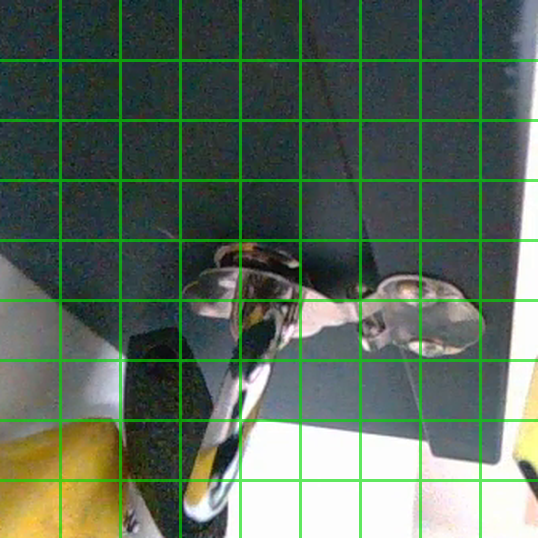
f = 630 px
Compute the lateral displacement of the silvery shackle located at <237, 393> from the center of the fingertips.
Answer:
left: 0.016 meters
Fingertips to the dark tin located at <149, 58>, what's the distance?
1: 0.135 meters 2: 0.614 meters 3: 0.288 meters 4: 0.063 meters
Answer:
4
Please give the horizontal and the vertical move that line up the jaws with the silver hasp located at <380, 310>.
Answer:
right: 0.004 meters and up: 0.017 meters
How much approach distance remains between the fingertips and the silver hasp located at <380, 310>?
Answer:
0.012 meters
